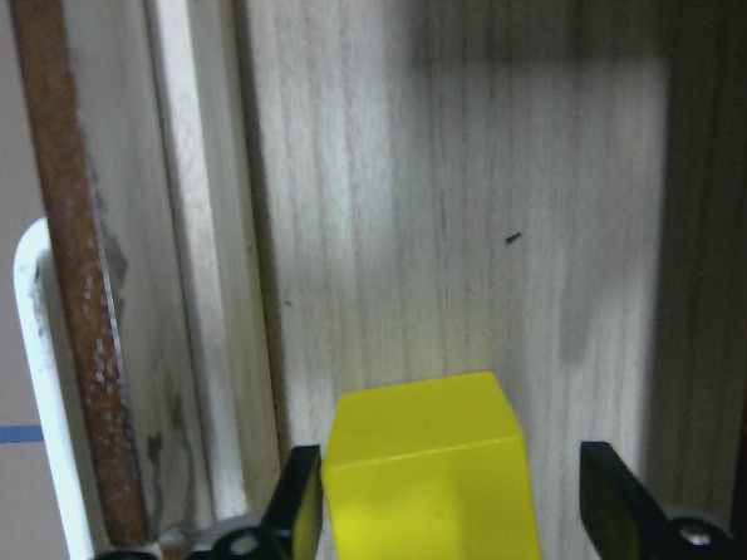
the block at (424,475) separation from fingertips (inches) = 1.0
